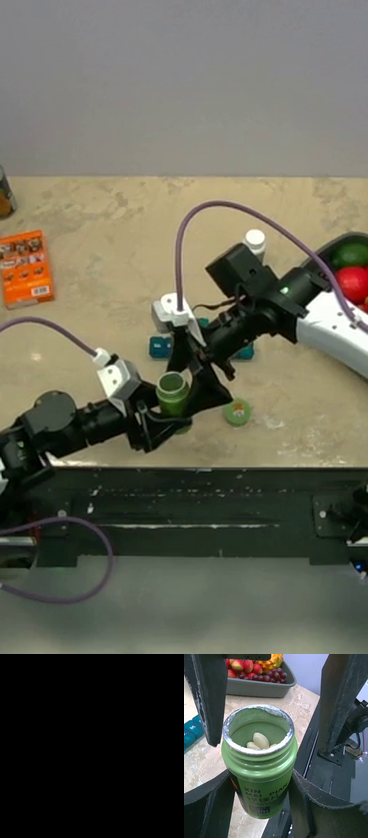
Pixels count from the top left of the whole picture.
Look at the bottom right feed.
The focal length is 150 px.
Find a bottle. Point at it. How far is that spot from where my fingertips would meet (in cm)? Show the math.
Where the fingertips would meet: at (262, 771), depth ≈ 14.8 cm
Bottle: at (260, 769), depth ≈ 8.3 cm
Ahead = object depth − fingertip depth = 8.3 − 14.8 = -6.5 cm
Right of the fingertips ≈ 0.3 cm
Down from the fingertips ≈ -1.2 cm
Straight-line distance = √(ahead² + right² + down²) = √((-6.5)² + 0.3² + (-1.2)²) = 6.6 cm
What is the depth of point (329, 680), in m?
0.097
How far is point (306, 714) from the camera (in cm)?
51.6
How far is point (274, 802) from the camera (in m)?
0.116
